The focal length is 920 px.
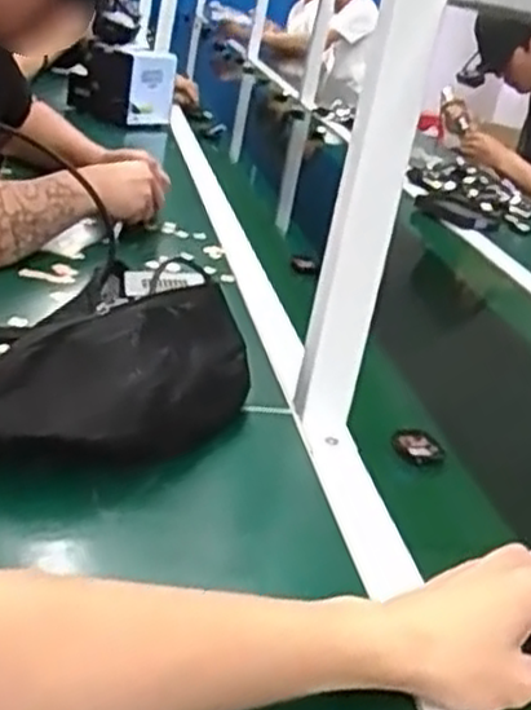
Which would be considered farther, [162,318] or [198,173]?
[198,173]

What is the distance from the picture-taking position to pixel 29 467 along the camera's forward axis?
645mm

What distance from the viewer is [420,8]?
25.68 inches

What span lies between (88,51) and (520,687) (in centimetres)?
168.9

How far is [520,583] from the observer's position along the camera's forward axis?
1.764ft

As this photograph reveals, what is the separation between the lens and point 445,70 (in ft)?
7.113

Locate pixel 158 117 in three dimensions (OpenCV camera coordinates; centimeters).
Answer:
(-22.1, -48.9, 186.0)

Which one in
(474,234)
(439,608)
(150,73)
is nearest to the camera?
(439,608)

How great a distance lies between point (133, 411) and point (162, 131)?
1.334 metres

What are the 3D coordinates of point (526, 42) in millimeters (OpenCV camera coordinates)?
(609, -727, 2052)

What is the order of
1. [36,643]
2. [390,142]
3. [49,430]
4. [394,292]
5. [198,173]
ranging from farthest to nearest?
[394,292]
[198,173]
[390,142]
[49,430]
[36,643]

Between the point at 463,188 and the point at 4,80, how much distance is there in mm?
967

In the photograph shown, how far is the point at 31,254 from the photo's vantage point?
1.027m

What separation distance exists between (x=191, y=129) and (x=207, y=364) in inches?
60.64

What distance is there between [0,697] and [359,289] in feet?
1.439

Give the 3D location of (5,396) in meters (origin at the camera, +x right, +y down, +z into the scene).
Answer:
(-0.180, 0.027, 0.656)

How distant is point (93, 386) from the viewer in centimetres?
67.0

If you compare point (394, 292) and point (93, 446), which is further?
point (394, 292)

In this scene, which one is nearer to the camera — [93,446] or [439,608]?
[439,608]

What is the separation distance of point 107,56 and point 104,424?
53.78 inches

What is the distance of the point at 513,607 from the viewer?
0.530 metres

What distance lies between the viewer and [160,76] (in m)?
1.819

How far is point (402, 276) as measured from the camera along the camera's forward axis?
2.577 m
